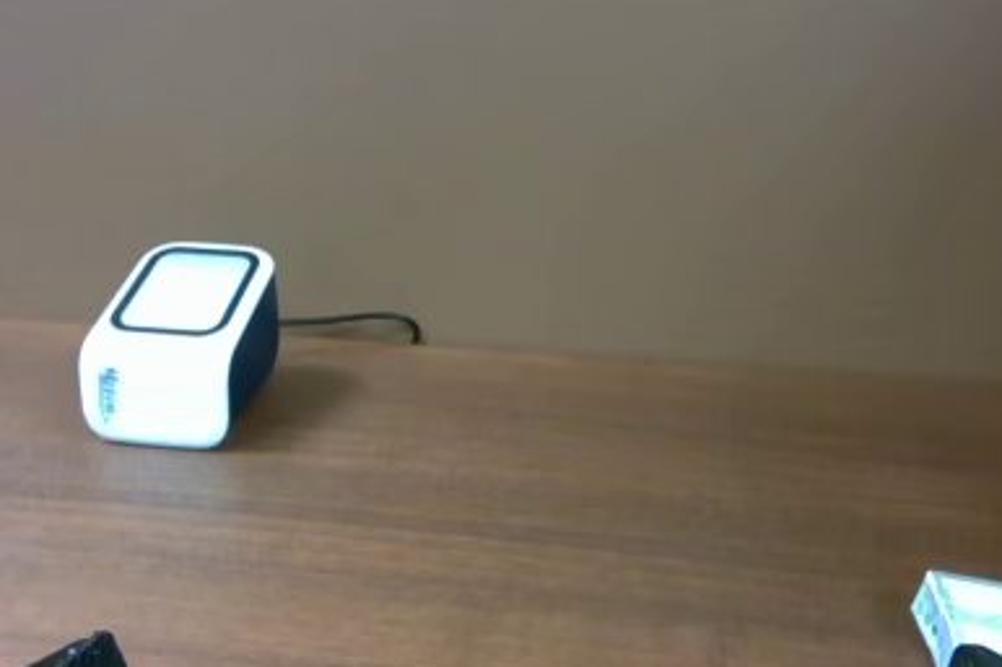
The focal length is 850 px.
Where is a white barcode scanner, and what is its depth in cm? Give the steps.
Location: (180, 349)
Opposite edges: (85, 337), (277, 351)
Apparent size = √((277 - 85)² + (351 - 337)²) = 193 px
Real size ≈ 11.1 cm
Depth = focal length · real size / apparent size = 850 · 11.1 / 193 = 48.9 cm
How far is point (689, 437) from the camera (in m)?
0.533
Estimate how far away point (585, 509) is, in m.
0.456
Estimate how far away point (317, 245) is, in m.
0.620
